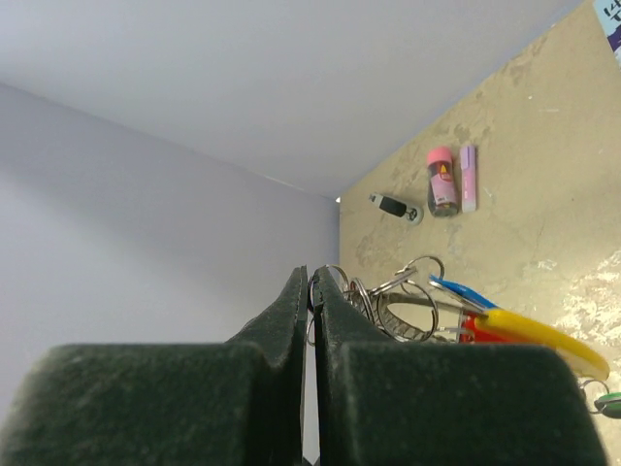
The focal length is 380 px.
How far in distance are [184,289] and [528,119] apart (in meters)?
0.678

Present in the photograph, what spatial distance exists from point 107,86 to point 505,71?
0.729 meters

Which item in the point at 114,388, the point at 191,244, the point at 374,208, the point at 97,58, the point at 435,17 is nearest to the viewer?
the point at 114,388

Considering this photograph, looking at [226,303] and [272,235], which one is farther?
[272,235]

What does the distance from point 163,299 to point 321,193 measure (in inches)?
19.41

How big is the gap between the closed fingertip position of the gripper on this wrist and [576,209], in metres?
0.460

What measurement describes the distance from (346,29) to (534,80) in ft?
0.979

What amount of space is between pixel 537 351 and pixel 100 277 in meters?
0.786

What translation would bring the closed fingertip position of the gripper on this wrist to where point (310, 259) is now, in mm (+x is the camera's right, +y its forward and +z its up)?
(-14, 800, -37)

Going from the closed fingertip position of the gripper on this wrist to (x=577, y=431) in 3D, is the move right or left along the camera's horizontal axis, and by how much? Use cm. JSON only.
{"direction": "right", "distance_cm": 2.2}

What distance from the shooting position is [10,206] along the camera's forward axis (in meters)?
0.664

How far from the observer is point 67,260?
0.679m

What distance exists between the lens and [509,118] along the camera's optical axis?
59.4 centimetres

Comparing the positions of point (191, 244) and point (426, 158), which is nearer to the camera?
point (426, 158)

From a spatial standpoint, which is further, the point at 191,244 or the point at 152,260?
the point at 191,244

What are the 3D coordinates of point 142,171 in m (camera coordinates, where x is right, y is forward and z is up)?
(-0.375, 0.812, 0.144)

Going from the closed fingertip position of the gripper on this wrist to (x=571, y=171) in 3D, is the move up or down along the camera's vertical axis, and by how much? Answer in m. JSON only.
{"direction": "up", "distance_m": 0.102}

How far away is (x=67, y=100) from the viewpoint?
77.0 centimetres

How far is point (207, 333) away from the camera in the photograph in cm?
75.5

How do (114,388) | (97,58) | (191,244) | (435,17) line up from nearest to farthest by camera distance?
1. (114,388)
2. (435,17)
3. (97,58)
4. (191,244)

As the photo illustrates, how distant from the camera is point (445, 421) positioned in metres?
0.030

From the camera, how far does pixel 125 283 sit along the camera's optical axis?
713mm

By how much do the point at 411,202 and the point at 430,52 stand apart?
0.271 m

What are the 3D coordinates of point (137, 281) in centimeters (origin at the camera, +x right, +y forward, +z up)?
(-34.4, 72.7, -8.2)

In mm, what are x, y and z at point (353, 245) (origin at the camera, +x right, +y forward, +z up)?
(88, 913, -16)

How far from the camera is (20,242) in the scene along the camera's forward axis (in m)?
0.653

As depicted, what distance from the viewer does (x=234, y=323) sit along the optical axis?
79.1cm
